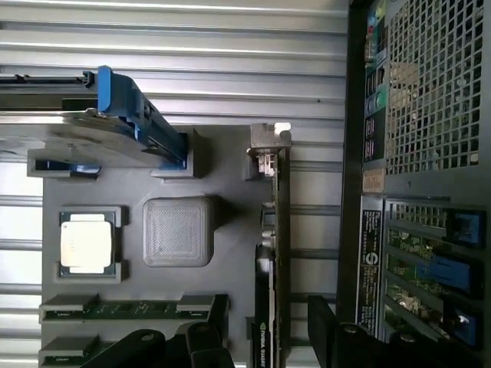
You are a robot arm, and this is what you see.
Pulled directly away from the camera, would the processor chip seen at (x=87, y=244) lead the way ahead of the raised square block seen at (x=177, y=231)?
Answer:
Yes.
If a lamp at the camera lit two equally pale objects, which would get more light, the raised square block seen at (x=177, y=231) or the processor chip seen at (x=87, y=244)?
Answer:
The raised square block.
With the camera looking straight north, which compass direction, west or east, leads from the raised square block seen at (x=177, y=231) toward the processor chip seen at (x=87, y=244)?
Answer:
West.
